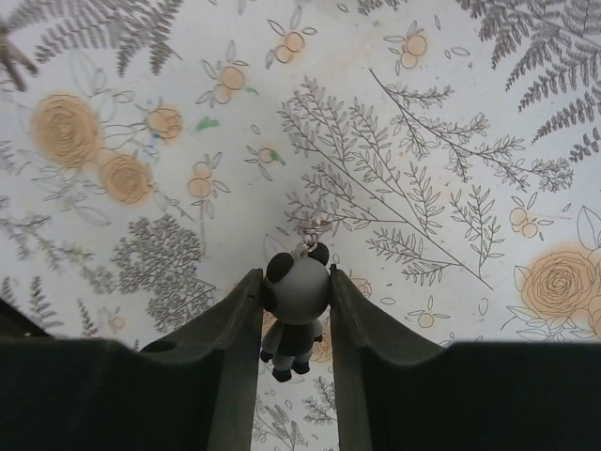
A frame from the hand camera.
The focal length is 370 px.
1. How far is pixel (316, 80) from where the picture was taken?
189 mm
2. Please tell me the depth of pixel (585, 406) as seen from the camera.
31 mm
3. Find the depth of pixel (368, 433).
65 mm
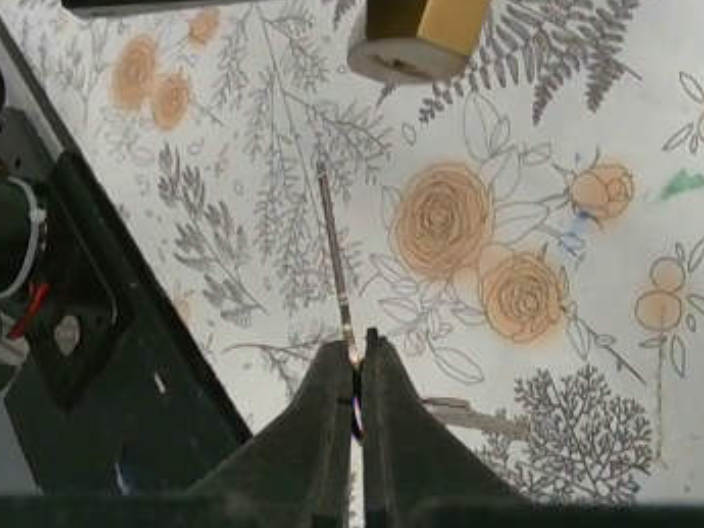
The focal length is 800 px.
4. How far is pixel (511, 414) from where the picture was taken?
240 mm
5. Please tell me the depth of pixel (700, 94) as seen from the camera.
216 mm
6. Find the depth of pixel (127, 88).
411 mm
